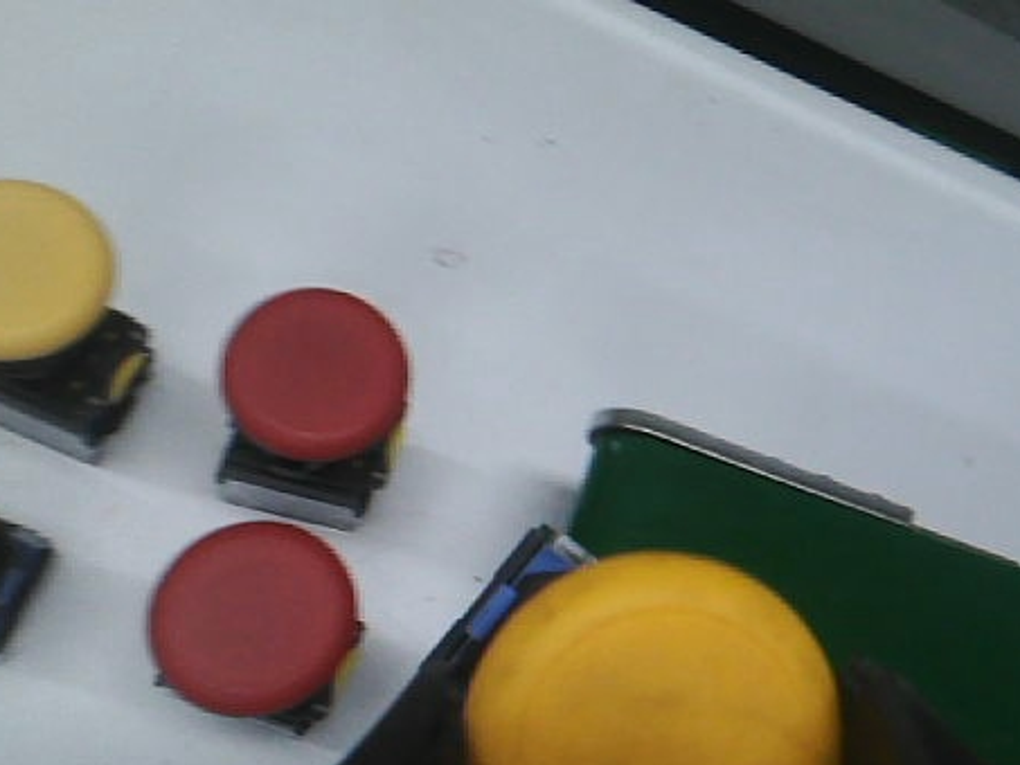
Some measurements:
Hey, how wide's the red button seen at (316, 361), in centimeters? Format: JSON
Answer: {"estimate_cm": 3.7}
